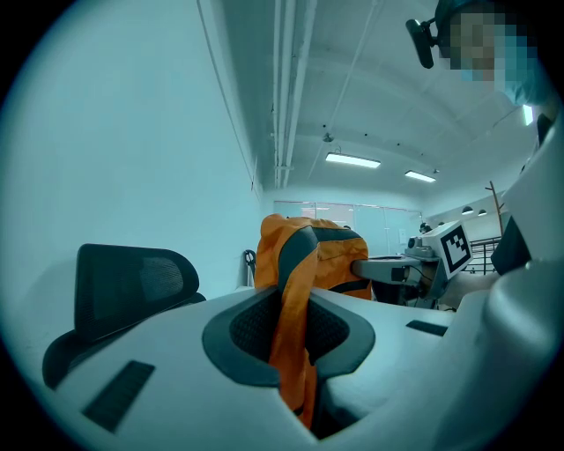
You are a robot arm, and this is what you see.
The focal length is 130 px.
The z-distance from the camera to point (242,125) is 129cm.
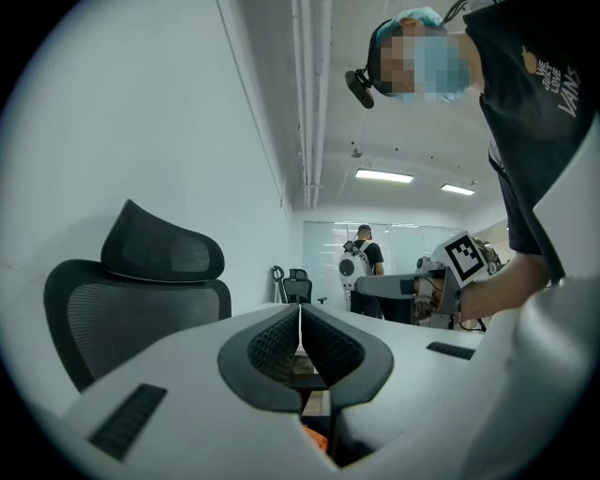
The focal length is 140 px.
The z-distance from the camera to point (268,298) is 154cm.
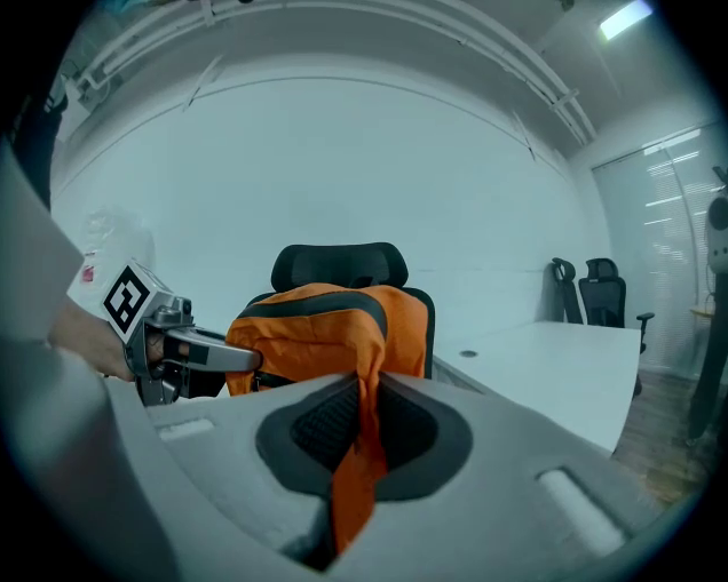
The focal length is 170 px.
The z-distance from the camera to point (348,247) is 54cm.
